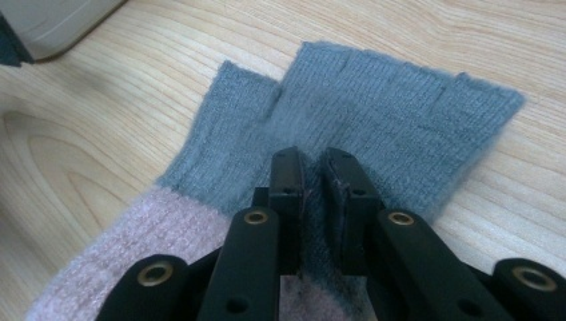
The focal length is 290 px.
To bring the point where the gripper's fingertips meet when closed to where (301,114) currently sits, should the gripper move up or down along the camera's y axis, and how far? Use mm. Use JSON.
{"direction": "up", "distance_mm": 26}

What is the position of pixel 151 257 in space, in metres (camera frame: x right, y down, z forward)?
(-0.027, 0.020, 0.061)

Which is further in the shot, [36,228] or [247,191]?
[36,228]

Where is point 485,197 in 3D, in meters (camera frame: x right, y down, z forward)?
(0.083, 0.015, 0.117)

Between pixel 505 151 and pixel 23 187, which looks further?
pixel 23 187

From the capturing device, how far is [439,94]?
0.11 meters

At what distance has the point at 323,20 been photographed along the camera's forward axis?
167 mm

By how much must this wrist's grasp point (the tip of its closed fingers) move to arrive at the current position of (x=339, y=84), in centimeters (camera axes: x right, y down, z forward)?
(1.6, -3.9, 1.4)

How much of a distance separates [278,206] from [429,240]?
0.04 m

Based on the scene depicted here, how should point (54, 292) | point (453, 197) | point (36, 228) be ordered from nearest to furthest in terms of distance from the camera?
point (54, 292)
point (453, 197)
point (36, 228)

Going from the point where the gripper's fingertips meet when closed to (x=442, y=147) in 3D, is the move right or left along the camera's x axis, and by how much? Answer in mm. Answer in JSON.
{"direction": "right", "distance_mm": 47}

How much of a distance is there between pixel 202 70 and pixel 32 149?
0.10 metres

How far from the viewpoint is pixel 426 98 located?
0.11 meters

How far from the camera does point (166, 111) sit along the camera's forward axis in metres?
0.15

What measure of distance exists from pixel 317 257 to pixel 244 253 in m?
0.04

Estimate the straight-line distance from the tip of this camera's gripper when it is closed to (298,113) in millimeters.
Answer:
28

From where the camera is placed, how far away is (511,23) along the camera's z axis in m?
0.15

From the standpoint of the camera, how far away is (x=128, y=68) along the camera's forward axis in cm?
17.1

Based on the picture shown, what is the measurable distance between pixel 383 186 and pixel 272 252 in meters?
0.06

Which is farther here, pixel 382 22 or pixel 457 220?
pixel 382 22

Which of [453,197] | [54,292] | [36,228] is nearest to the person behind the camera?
[54,292]

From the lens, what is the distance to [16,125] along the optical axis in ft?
0.54

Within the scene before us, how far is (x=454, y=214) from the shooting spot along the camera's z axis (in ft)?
0.37

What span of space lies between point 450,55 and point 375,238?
123mm

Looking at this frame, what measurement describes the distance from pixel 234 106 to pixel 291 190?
6.4 centimetres

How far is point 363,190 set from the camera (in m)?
0.08

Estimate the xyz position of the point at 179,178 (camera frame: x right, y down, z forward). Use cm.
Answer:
(-4.1, 0.7, 11.6)
